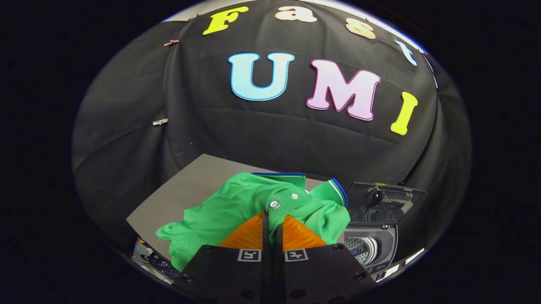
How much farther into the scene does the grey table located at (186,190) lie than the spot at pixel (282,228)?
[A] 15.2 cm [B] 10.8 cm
A

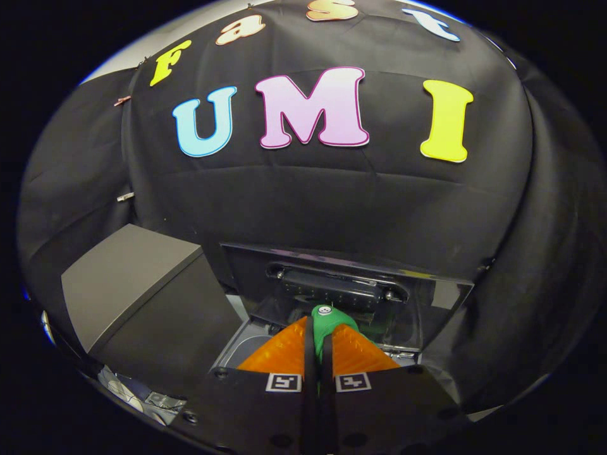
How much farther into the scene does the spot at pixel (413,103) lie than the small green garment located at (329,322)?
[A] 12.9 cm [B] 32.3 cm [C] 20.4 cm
B

